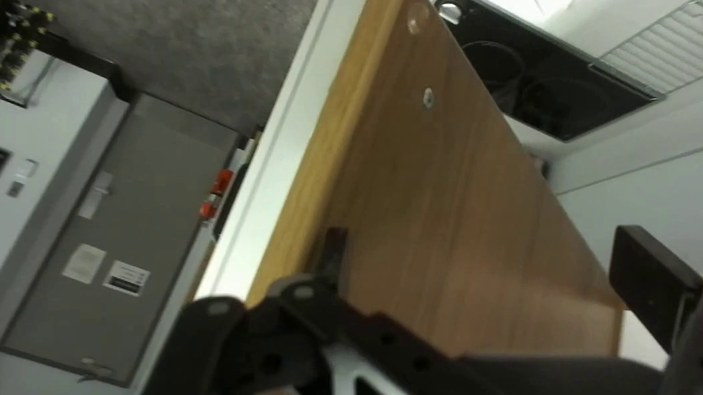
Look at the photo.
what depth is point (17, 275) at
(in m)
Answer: Estimated at 4.19m.
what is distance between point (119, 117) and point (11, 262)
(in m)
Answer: About 1.50m, straight-line.
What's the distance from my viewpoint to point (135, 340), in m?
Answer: Depth: 4.11m.
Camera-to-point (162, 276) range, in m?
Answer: Its depth is about 4.29m.
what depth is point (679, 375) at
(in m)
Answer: Roughly 0.08m from the viewpoint.
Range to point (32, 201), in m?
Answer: Roughly 4.23m.
